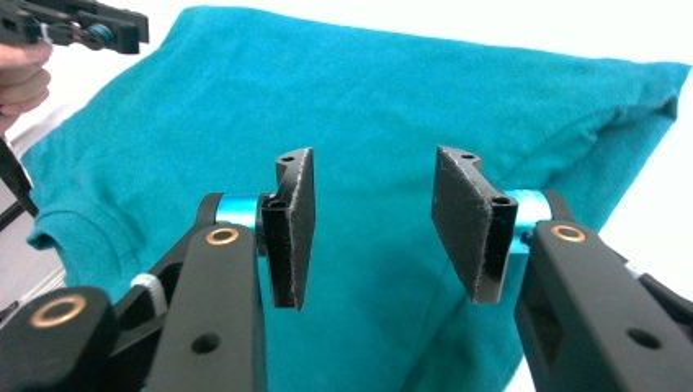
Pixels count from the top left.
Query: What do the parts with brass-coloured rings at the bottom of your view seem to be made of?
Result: They seem to be made of black plastic or coated metal.
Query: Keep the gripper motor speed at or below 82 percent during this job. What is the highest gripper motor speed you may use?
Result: 82 percent
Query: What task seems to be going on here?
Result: Handling or folding a cloth
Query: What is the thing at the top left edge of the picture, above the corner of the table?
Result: It is a black mechanical gripper or similar device with a person's hand on it.
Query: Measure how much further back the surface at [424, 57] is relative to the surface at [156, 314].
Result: ~4.5 in
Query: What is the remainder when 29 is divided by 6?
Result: The remainder is 5.
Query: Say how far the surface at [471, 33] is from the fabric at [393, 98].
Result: ~2.4 in
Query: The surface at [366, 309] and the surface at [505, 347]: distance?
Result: ~1.9 in
